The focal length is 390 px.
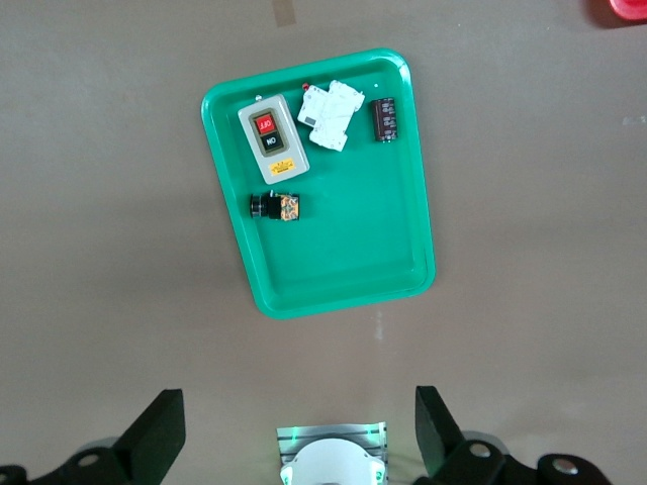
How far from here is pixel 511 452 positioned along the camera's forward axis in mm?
689

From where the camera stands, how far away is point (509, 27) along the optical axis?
478 millimetres

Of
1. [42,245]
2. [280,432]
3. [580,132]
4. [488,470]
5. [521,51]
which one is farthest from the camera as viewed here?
[280,432]

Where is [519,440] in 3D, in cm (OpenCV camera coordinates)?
(33.7, 33.9, 68.0)

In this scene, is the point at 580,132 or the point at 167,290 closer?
the point at 580,132

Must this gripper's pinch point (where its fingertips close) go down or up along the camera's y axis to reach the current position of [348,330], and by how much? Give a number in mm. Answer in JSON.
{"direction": "down", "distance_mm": 69}

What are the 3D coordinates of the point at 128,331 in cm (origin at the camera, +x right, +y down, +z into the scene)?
(-31.1, 13.4, 61.3)

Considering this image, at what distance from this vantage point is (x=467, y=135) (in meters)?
0.52

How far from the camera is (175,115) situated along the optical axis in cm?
51.1

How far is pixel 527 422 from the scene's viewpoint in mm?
669

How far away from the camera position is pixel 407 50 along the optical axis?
486mm

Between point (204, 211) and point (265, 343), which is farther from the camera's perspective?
point (265, 343)

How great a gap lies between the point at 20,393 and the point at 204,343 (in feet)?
1.10

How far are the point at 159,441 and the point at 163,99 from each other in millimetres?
481

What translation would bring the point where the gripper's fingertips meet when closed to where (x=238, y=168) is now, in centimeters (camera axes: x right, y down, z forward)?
(-10.6, -16.5, 34.9)

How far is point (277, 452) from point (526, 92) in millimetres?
687

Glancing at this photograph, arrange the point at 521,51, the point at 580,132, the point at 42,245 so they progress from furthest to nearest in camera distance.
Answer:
1. the point at 42,245
2. the point at 580,132
3. the point at 521,51

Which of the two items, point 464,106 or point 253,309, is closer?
point 464,106

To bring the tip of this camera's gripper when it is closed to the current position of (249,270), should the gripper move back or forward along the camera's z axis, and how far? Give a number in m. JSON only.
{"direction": "forward", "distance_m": 0.382}

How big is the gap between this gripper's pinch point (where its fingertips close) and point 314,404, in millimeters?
533

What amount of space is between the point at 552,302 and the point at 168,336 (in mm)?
599

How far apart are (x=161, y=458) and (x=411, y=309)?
50.8 centimetres

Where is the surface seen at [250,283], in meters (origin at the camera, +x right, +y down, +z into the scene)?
(-0.114, 0.055, 0.587)

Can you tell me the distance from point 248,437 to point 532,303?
52.0cm

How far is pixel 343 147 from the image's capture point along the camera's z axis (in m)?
0.49

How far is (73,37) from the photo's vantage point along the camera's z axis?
48.2 cm

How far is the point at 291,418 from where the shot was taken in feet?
2.19
